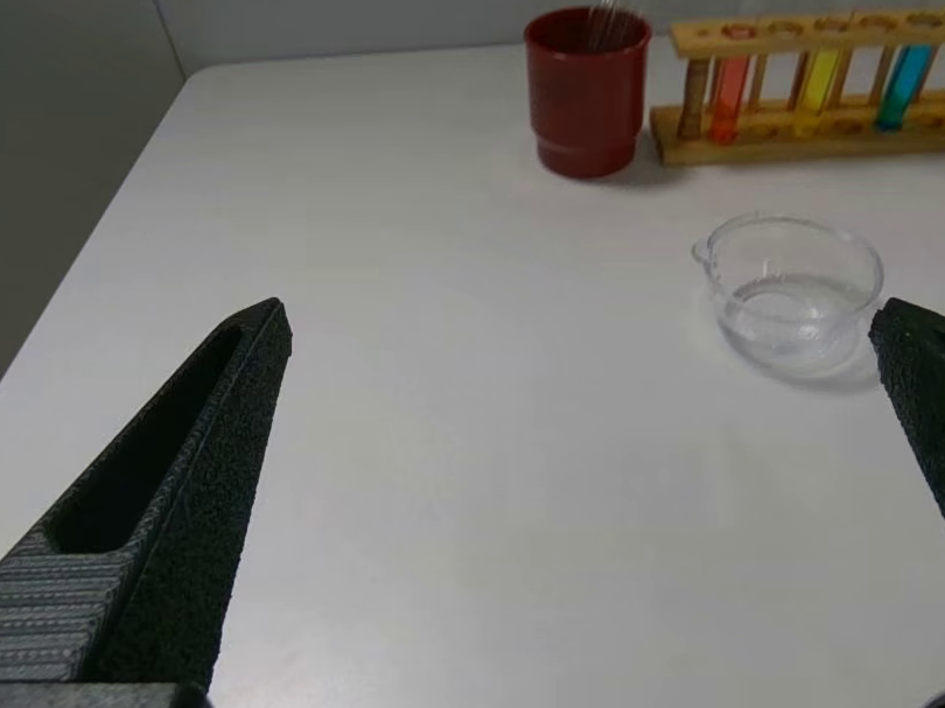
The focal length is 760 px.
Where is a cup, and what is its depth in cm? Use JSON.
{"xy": [583, 83], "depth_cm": 46.2}
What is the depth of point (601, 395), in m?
0.375
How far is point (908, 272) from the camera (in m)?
0.427
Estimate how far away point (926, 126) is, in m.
0.514
